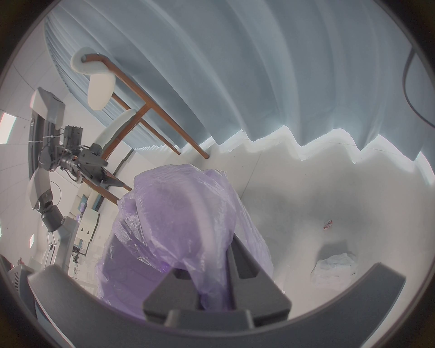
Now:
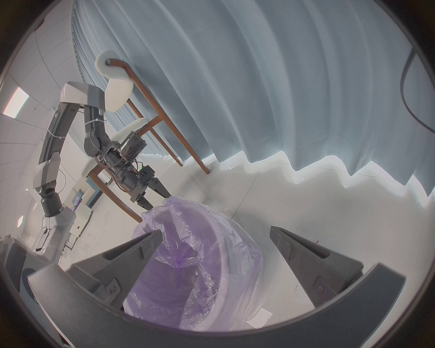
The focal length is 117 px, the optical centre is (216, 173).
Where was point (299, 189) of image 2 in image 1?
[306, 165]
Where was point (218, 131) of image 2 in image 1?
[213, 111]
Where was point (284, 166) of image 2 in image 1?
[289, 142]
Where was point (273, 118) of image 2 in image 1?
[272, 90]
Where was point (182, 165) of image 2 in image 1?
[180, 153]
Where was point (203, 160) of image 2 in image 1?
[201, 144]
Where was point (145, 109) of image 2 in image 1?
[132, 100]
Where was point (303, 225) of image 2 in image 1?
[314, 204]
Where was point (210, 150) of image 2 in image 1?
[207, 133]
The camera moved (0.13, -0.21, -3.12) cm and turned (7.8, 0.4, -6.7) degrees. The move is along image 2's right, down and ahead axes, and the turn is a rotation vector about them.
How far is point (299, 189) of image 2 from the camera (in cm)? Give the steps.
In image 1: (306, 165)
Lens distortion: too large to triangulate
Depth ≈ 35.0 cm
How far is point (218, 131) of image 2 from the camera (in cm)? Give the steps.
In image 1: (213, 111)
Lens distortion: small
With the camera's turn undone = (213, 111) rotated by (-7.8, -0.4, 6.7) degrees = (218, 130)
Disparity in y = 130 - 131 = -1 px, too small to triangulate
Depth ≈ 52.7 cm
